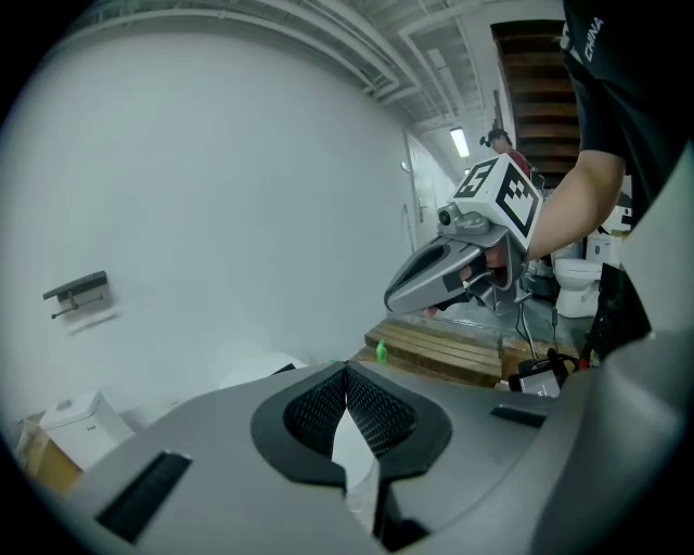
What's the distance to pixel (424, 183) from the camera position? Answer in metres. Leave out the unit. 2.175
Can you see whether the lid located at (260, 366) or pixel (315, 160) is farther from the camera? pixel (315, 160)
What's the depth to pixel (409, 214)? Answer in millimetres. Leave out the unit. 1847
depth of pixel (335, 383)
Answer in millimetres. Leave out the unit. 94
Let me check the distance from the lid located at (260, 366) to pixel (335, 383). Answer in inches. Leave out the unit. 29.5
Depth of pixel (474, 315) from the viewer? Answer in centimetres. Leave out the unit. 118.1
